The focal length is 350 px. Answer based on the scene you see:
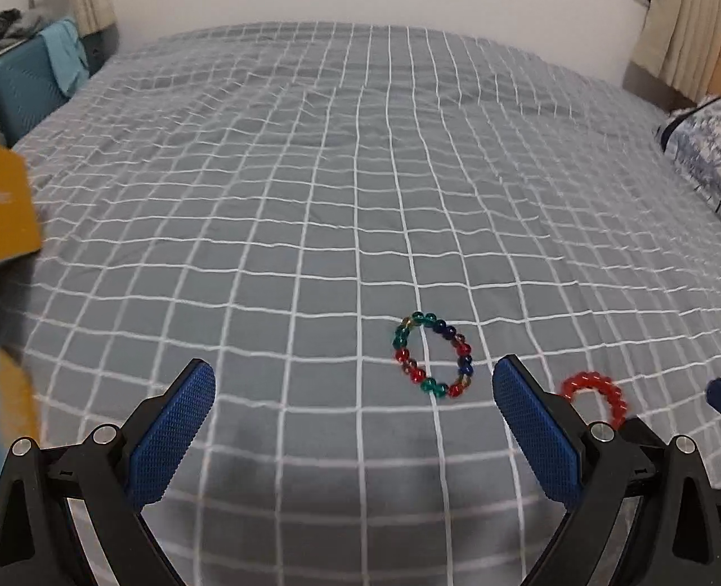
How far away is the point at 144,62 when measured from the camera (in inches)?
24.86

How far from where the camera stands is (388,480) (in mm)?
186

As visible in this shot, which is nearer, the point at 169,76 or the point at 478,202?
the point at 478,202

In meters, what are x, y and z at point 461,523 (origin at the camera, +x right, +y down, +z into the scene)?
(0.061, 0.141, 0.169)

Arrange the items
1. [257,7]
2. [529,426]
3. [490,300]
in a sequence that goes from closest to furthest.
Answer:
[529,426] → [490,300] → [257,7]

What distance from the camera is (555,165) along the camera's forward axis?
47.9 centimetres

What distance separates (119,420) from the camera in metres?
0.183

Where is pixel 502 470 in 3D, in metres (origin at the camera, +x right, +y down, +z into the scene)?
(0.092, 0.117, 0.191)

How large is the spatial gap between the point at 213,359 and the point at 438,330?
0.547 feet

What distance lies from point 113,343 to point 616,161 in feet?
2.762

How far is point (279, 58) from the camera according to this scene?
0.634m

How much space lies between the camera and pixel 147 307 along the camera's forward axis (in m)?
0.244

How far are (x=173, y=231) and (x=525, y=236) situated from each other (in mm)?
371

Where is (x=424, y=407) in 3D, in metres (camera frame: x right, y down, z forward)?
(0.042, 0.076, 0.217)

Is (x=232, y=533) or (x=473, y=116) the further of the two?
(x=473, y=116)

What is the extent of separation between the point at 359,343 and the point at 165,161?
0.381 m

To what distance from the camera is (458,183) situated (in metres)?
0.407

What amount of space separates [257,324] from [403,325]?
0.355 ft

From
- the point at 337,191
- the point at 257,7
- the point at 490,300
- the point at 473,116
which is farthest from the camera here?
the point at 257,7

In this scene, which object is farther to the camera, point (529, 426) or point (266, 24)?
point (266, 24)

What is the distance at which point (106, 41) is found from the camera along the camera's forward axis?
685 mm

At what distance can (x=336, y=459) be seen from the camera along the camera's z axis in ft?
0.638

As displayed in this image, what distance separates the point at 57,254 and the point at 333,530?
0.377 meters
